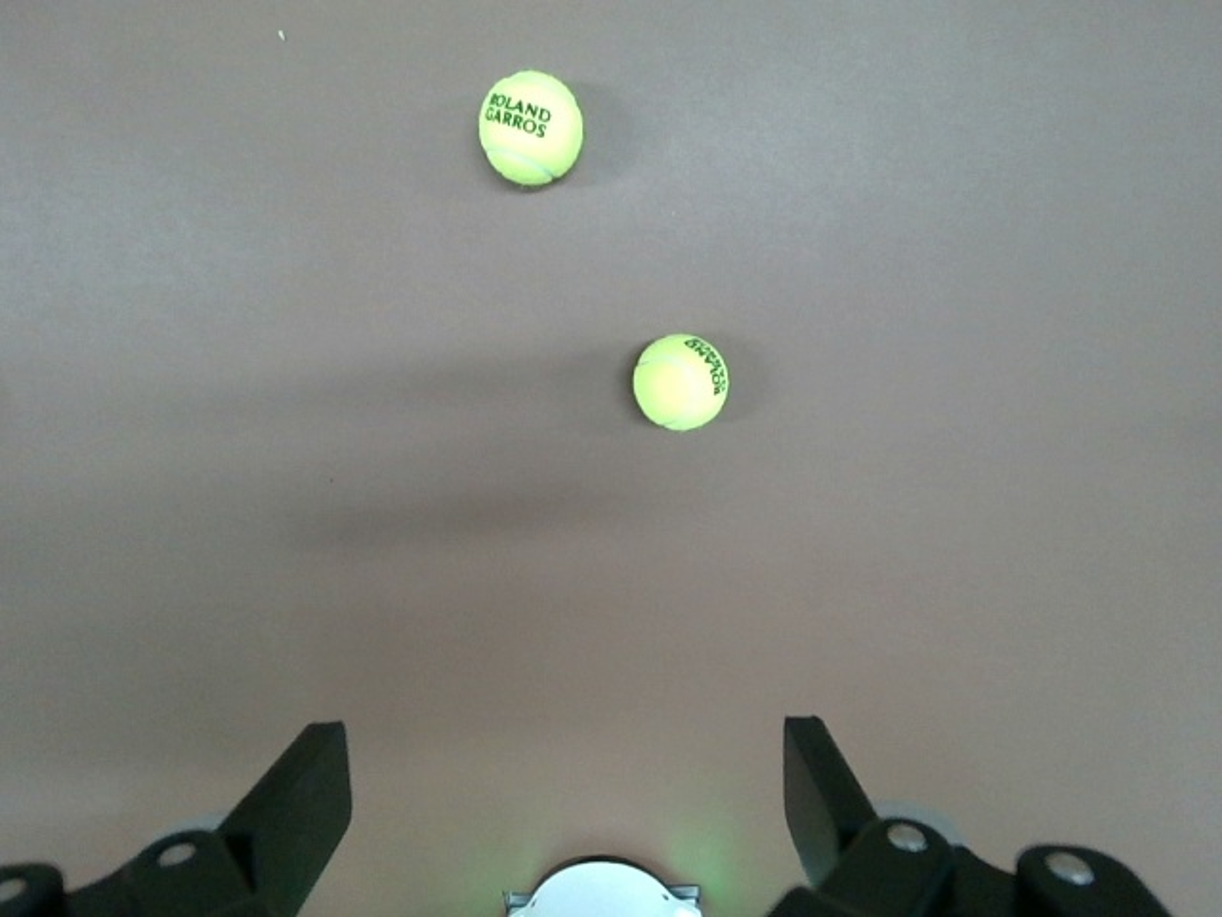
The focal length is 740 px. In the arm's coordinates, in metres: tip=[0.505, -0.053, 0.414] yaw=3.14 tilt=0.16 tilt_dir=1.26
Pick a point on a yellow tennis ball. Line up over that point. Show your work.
Yellow tennis ball: at (527, 115)
Spot straight below the gripper: (622, 393)
Offset right in the picture: about -0.054 m
Offset up in the picture: about 0.187 m
Picture right, in the arm's axes = (cos(yaw), sin(yaw)) = (cos(3.14), sin(3.14)) = (-1.000, 0.002)
Picture up, in the arm's axes = (-sin(yaw), cos(yaw)) = (-0.002, -1.000)
Move = offset right * picture right + offset up * picture up = -0.054 * (-1.000, 0.002) + 0.187 * (-0.002, -1.000) = (0.054, -0.187) m
Target = tip + move = (0.505, -0.053) + (0.054, -0.187) = (0.559, -0.240) m
Distance to move = sqrt(0.054^2 + (-0.187)^2) = 0.195 m
Already lined up (within 0.02 m)? 0.195 >= 0.02, so no
